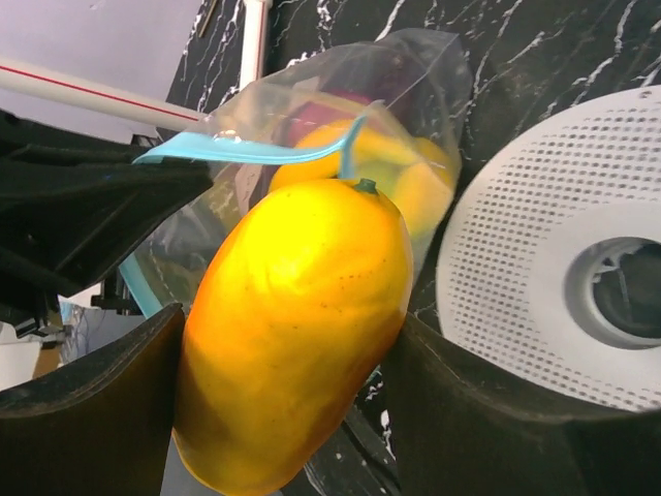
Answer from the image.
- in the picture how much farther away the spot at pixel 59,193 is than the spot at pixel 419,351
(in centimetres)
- Close to 5.5 cm.
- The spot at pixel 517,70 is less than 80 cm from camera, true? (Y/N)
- Y
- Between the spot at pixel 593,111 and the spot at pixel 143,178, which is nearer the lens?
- The spot at pixel 143,178 is nearer.
